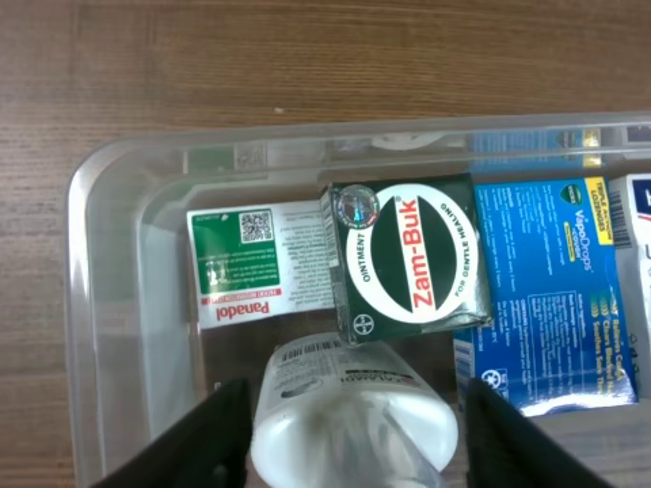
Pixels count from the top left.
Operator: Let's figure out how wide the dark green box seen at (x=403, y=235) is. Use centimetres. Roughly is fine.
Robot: Roughly 6cm.
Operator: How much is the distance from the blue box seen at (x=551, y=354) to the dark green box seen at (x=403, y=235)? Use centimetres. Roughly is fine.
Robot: Roughly 9cm.
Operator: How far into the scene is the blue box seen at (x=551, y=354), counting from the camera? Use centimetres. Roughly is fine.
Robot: Roughly 20cm from the viewpoint.
